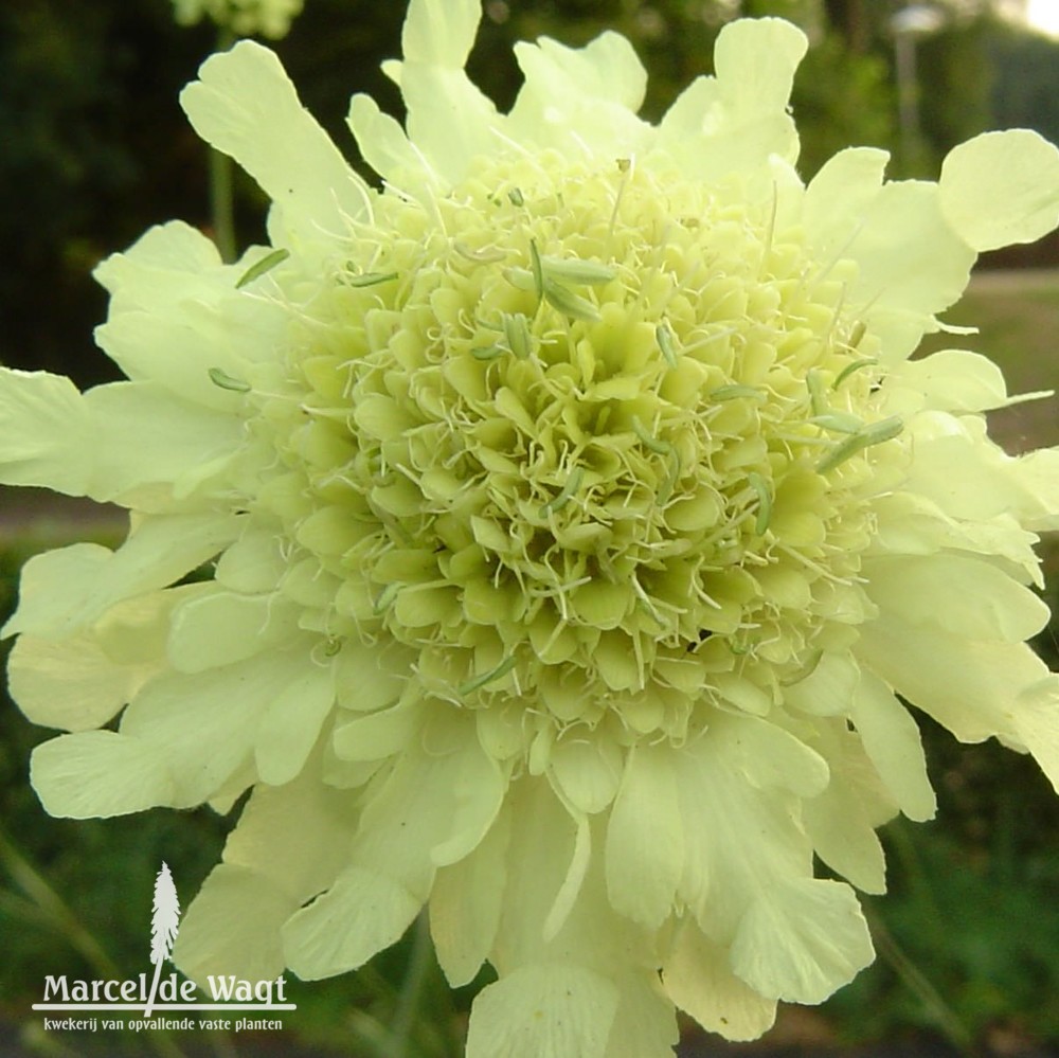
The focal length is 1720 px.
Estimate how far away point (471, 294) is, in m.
0.083
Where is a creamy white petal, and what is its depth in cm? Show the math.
Pixel: (273, 140)
Edge pixels: (208, 59), (345, 227)
Size in pixels = √((345 - 208)² + (227 - 59)²) = 217 px
Actual size ≈ 1.1 cm
Distance = focal length · actual size / size in pixels = 1720 · 1.1 / 217 = 8.7 cm
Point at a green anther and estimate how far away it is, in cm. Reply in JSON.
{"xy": [861, 442], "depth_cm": 8.0}
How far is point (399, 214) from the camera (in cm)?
8.7
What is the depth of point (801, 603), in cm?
8.2
